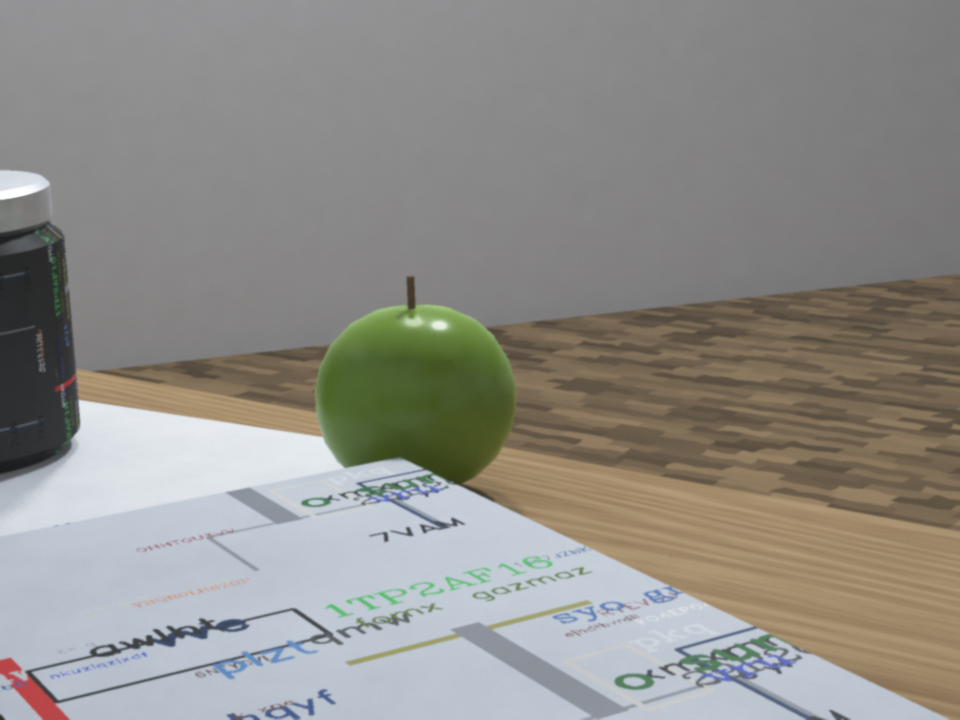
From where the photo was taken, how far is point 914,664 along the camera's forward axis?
1.503 feet

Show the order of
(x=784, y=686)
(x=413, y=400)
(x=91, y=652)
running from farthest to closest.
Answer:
(x=413, y=400) > (x=91, y=652) > (x=784, y=686)

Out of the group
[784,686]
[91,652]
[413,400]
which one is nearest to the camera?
[784,686]

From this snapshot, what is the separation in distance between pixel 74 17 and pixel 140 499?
2814 mm

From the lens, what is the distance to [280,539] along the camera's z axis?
488mm

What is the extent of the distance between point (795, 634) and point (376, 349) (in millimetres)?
163

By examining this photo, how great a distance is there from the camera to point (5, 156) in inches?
129.28

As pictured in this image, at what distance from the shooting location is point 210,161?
3.410m

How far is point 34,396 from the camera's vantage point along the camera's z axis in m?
0.633

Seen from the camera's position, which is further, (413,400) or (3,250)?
(3,250)

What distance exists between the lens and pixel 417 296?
360.2 cm

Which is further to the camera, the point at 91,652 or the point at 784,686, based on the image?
the point at 91,652

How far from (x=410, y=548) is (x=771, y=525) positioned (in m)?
0.136

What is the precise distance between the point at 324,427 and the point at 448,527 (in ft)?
0.339

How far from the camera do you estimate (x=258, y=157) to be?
135.39 inches

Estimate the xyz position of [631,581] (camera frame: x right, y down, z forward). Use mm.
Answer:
(36, 53, 449)

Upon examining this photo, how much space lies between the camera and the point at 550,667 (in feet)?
1.311

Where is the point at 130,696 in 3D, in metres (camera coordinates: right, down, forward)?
(-0.073, 0.070, 0.392)

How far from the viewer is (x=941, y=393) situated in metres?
3.059

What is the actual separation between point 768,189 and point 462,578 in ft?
11.270

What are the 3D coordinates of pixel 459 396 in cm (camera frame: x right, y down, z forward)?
(-0.6, 1.1, 56.9)

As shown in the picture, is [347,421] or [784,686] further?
[347,421]

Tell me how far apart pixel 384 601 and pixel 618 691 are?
76mm
